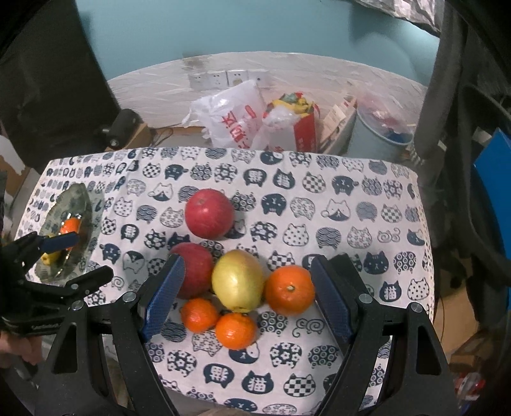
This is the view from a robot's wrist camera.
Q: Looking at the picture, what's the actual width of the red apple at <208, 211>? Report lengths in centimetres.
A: Approximately 6.8 centimeters.
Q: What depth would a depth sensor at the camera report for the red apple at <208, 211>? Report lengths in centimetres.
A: Approximately 25.0 centimeters.
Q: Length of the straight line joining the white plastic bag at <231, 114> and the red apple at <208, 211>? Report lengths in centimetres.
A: Approximately 54.2 centimeters.
